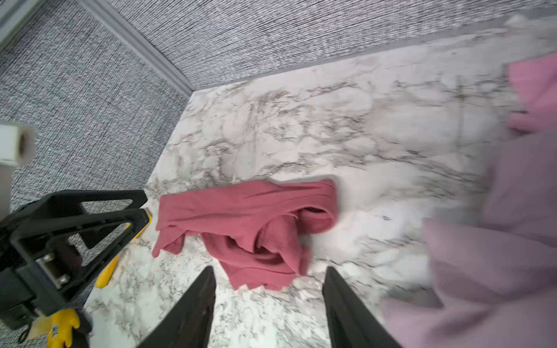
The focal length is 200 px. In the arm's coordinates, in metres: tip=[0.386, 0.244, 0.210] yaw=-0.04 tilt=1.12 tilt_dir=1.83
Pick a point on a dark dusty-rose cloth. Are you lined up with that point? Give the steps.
Dark dusty-rose cloth: pixel (250, 219)
Going straight down, the gripper lands at: (351, 289)
Error right in the image ≈ -0.115 m
Error up in the image ≈ 0.086 m
Image right, in the arm's axes = (cos(yaw), sin(yaw)) = (cos(-0.04), sin(-0.04)) = (0.999, -0.040)
Image up, in the arm's axes = (-sin(yaw), cos(yaw)) = (0.040, 0.999)
Move = error right * image right + error up * image up = -0.115 * (0.999, -0.040) + 0.086 * (0.040, 0.999) = (-0.111, 0.091) m
Goal = tip + move = (0.386, 0.244) + (-0.111, 0.091) = (0.275, 0.335) m
Length of the move = sqrt((-0.111)^2 + 0.091^2) = 0.144 m
Lined up (within 0.02 m)? 0.144 >= 0.02, so no
